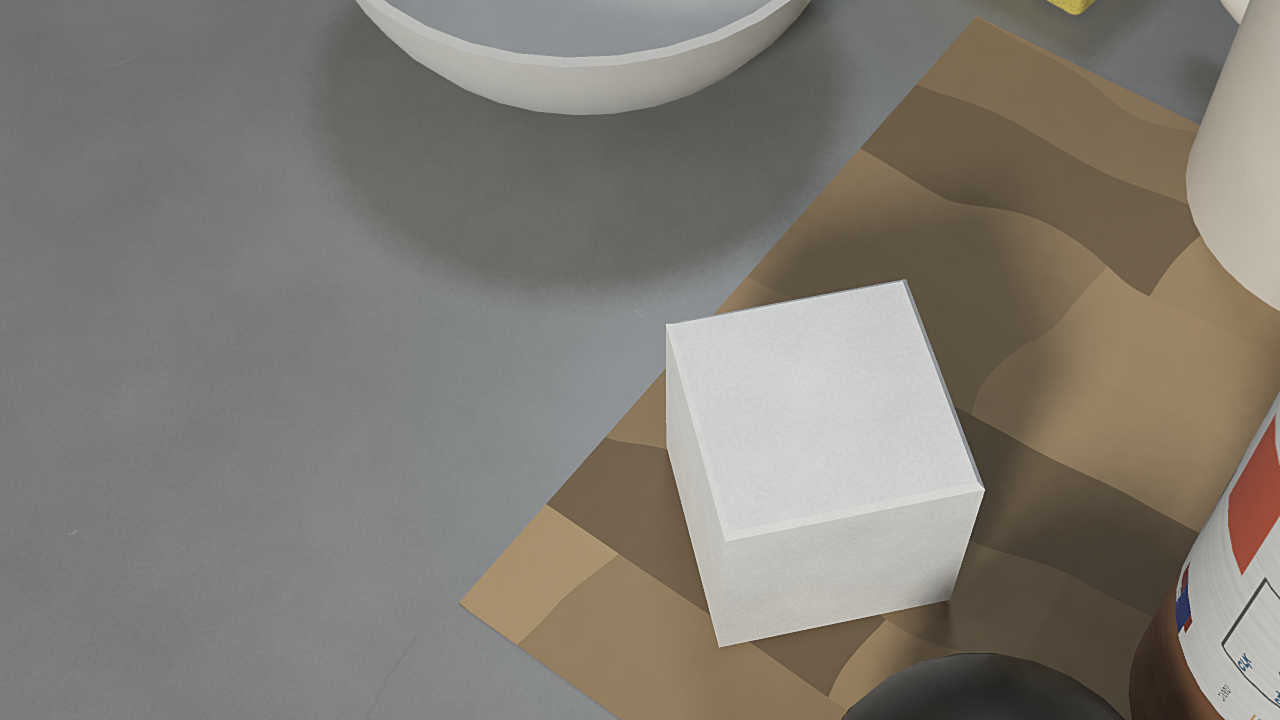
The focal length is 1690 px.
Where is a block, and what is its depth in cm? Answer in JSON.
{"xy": [817, 461], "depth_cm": 32.9}
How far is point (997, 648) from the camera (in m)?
0.362
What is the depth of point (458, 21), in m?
0.460
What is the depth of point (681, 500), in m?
0.380
